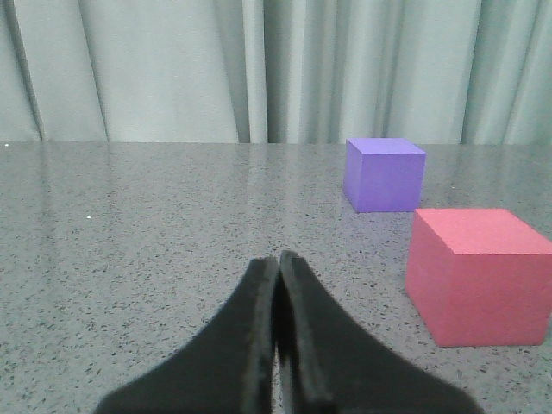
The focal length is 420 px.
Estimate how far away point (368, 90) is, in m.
0.646
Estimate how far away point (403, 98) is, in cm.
67.2
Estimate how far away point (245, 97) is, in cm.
65.4
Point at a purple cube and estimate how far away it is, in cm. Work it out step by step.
Pixel: (384, 170)
Endpoints: (345, 175), (423, 175)
Size in the image = 423 - 345 = 78 px
Real size ≈ 7.8 cm
Depth = focal length · real size / size in the image = 420 · 7.8 / 78 = 42.0 cm
